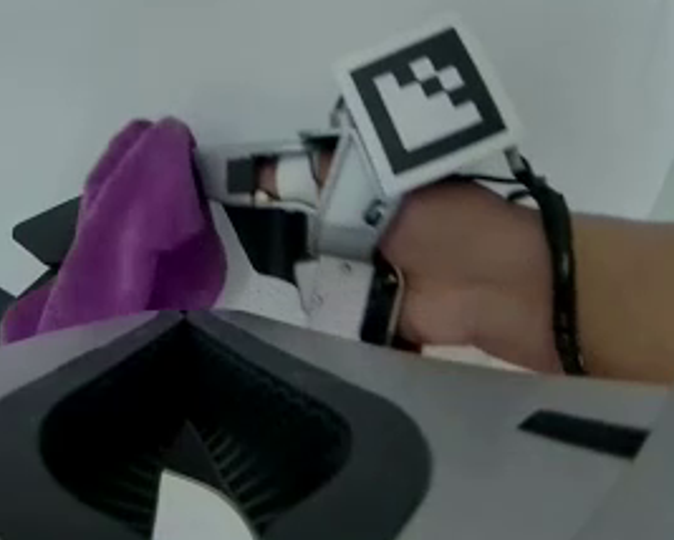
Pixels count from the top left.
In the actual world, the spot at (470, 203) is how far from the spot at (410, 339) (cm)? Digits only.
7

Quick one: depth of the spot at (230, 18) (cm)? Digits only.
24

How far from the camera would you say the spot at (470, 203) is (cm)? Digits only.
18

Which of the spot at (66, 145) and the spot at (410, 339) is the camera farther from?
spot at (66, 145)

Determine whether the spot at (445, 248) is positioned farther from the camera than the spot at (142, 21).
no

